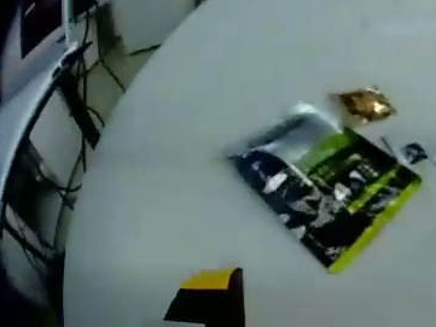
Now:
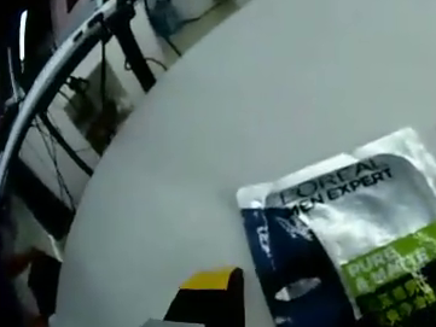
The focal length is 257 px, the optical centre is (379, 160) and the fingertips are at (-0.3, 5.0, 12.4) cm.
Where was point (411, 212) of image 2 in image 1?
[321, 135]
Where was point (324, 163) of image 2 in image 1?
[266, 124]
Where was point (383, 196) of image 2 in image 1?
[304, 131]
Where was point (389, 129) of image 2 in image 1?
[297, 101]
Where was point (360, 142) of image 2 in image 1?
[281, 110]
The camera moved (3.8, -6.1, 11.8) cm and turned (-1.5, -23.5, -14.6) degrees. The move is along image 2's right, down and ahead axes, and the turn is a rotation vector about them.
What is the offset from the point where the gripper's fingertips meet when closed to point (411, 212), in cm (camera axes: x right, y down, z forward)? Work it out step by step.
In image 1: (321, 135)
Lens distortion: small
Corrected for the turn = (321, 135) rotated by (1.5, 23.5, 14.6) degrees = (436, 128)
Parallax in y = 128 - 212 = -84 px
Pixels from centre = 128 - 160 = -32 px
Depth = (focal length × move down - pixels from centre × move ahead) / parallax = (257 × (-6.1) - (-32) × 11.8) / (-84) = (-1567.7 - (-377.6)) / (-84) = -1190.1 / (-84) = 14.2 cm
Right of the camera = (x - centre x) × depth / focal length = (411 - 379) × 14.2 / 257 = 1.8 cm
Down from the camera = (y - centre y) × depth / focal length = (212 - 160) × 14.2 / 257 = 2.9 cm
From the fingertips = (right, down, depth) - fingertips = (1.8, 2.9, 14.2) - (-0.3, 5.0, 12.4) = (2.1, -2.1, 1.8) cm
Between the fingers? no
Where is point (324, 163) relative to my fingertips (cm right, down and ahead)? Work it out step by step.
In image 1: (266, 124)
Lens distortion: too large to triangulate
Estimated depth ≈ 15.5 cm
Right of the camera = (x - centre x) × depth / focal length = (324 - 379) × 15.5 / 257 = -3.3 cm
Down from the camera = (y - centre y) × depth / focal length = (163 - 160) × 15.5 / 257 = 0.2 cm
From the fingertips = (right, down, depth) - fingertips = (-3.3, 0.2, 15.5) - (-0.3, 5.0, 12.4) = (-3.0, -4.8, 3.1) cm
Between the fingers? no
